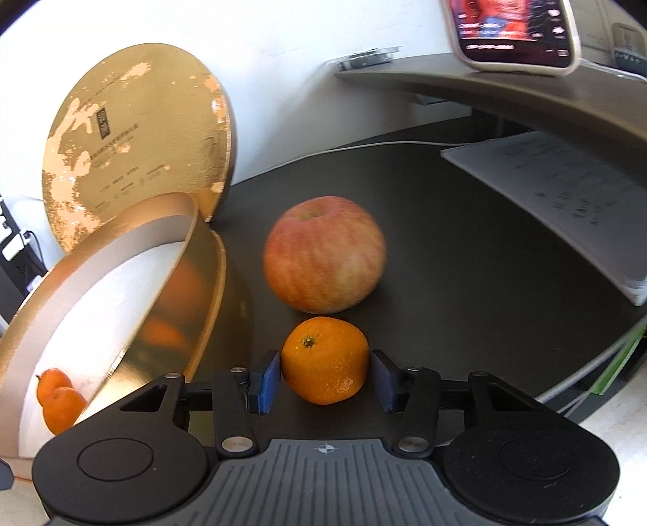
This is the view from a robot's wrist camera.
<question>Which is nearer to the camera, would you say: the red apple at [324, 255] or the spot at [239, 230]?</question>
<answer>the red apple at [324, 255]</answer>
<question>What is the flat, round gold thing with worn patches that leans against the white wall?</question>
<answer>It is the lid of a round gold tin.</answer>
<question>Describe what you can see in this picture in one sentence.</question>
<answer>A black gripper is closing around a small orange citrus fruit on a dark desk, with an apple behind it, an open round gold tin and its lid to the left, and a phone on a shelf above some papers.</answer>
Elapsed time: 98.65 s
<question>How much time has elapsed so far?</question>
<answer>98.65 s have elapsed.</answer>
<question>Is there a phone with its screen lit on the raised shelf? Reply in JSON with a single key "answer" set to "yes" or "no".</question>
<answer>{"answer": "yes"}</answer>
